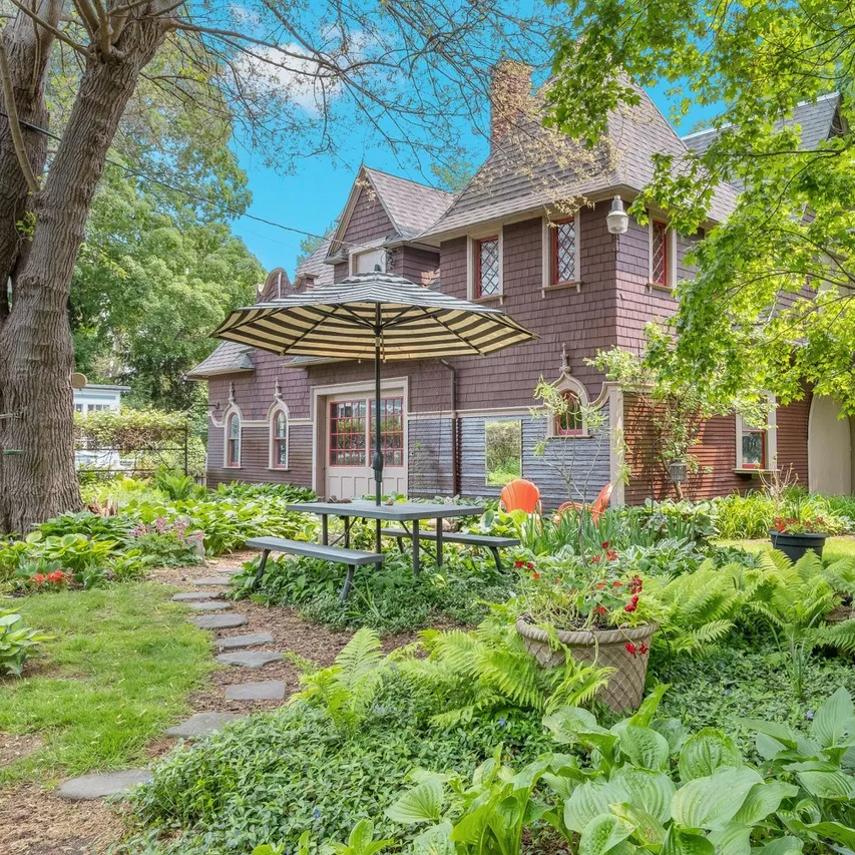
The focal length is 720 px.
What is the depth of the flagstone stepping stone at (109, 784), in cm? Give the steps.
Endpoints: (57, 791), (150, 779)
Actual span ≈ 35.9 cm
Span in pixels = √((150 - 57)² + (791 - 779)²) = 94 px
Distance = focal length × actual span / span in pixels = 720 × 35.9 / 94 = 275.0 cm
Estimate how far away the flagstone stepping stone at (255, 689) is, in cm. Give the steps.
Endpoints: (224, 692), (285, 690)
Actual span ≈ 32.8 cm
Span in pixels = √((285 - 224)² + (692 - 690)²) = 61 px
Distance = focal length × actual span / span in pixels = 720 × 32.8 / 61 = 387.1 cm
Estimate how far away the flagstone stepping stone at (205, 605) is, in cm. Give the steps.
Endpoints: (188, 606), (230, 605)
Actual span ≈ 34.9 cm
Span in pixels = √((230 - 188)² + (606 - 605)²) = 42 px
Distance = focal length × actual span / span in pixels = 720 × 34.9 / 42 = 598.3 cm
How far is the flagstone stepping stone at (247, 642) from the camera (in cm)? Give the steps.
Endpoints: (216, 644), (272, 637)
Actual span ≈ 38.8 cm
Span in pixels = √((272 - 216)² + (644 - 637)²) = 56 px
Distance = focal length × actual span / span in pixels = 720 × 38.8 / 56 = 498.9 cm
